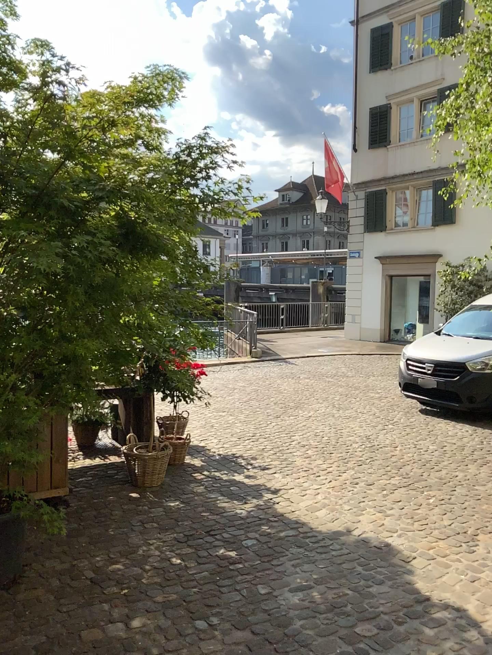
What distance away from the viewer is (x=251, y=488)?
450 centimetres

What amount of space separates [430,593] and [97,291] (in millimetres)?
2408

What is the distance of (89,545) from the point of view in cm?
340

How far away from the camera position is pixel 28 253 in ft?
7.84

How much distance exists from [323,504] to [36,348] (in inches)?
96.4

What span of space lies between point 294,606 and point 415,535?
123 centimetres

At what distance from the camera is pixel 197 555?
3287mm

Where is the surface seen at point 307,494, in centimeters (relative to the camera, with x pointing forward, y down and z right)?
(438, 136, 49)

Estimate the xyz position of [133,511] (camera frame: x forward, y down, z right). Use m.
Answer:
(3.97, 1.36, -0.83)

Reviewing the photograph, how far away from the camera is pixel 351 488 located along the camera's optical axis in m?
4.46

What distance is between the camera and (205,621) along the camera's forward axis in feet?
8.50

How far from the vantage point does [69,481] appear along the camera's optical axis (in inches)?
184

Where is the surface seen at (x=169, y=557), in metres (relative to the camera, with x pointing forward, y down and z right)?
(3.25, 1.39, -0.47)

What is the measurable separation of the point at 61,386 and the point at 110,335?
1.31ft

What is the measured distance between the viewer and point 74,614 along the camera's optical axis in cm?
264

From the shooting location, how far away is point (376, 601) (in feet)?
9.14
